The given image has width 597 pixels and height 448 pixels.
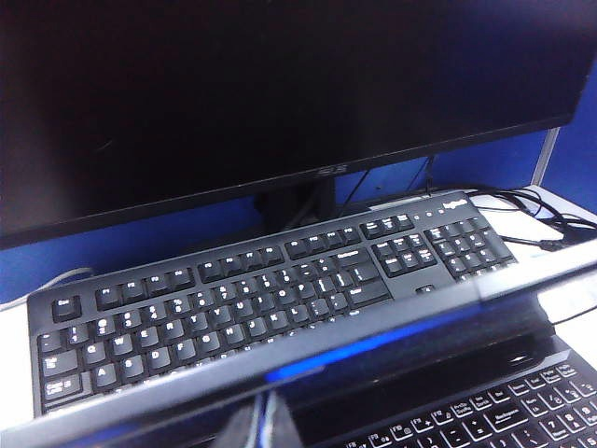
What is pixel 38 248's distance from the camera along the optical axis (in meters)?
0.431

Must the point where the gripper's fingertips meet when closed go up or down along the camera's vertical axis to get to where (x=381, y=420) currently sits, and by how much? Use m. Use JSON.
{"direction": "down", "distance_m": 0.101}

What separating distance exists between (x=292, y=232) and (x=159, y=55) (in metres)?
0.205

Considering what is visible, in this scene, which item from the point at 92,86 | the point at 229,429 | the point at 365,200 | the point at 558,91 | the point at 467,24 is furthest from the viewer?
the point at 365,200

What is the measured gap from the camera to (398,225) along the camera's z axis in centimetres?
44.1

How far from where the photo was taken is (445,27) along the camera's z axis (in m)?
0.336

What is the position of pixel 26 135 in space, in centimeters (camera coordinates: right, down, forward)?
(-16.8, -5.4, 25.5)

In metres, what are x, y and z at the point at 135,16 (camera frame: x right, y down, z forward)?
(-0.098, -0.120, 0.244)

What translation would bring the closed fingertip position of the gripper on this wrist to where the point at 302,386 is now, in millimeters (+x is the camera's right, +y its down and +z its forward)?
(7, 75, 202)

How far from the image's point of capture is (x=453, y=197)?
1.584 feet

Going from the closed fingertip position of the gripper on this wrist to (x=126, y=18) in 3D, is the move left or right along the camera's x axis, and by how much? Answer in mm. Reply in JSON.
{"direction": "left", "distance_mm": 93}

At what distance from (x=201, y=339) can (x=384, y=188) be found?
1.203 ft

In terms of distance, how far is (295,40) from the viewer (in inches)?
11.45

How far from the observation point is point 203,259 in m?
0.385

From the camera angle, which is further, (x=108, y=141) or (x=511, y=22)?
(x=511, y=22)

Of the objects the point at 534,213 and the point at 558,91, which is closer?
the point at 558,91

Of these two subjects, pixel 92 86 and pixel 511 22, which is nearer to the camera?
pixel 92 86

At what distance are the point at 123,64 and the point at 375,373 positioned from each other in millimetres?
273

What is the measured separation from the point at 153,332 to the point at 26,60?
0.206 metres

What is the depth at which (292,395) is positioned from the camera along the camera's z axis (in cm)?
29.7

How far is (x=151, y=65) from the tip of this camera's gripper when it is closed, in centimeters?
23.2

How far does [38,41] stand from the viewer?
23.1 cm

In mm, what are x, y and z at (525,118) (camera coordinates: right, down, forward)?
(225, -110, 437)

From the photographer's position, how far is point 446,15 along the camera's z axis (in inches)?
13.00

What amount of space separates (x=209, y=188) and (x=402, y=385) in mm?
212

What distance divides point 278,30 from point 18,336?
36.2 cm

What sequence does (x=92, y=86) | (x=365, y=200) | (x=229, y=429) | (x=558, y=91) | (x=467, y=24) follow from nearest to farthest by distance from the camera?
(x=229, y=429) < (x=92, y=86) < (x=467, y=24) < (x=558, y=91) < (x=365, y=200)
